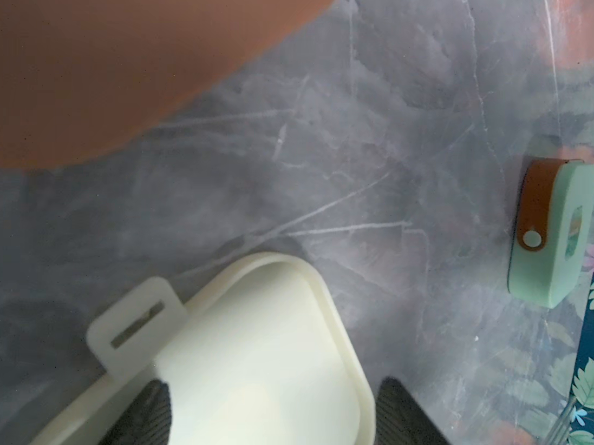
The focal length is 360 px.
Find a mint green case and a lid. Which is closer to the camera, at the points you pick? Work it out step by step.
Mint green case: at (544, 272), depth ≈ 26.9 cm
Lid: at (270, 443), depth ≈ 13.1 cm
Depths: 13.1 < 26.9
Closer: lid
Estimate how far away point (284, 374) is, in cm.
13.0
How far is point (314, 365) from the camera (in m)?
0.14
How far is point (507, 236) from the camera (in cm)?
27.2
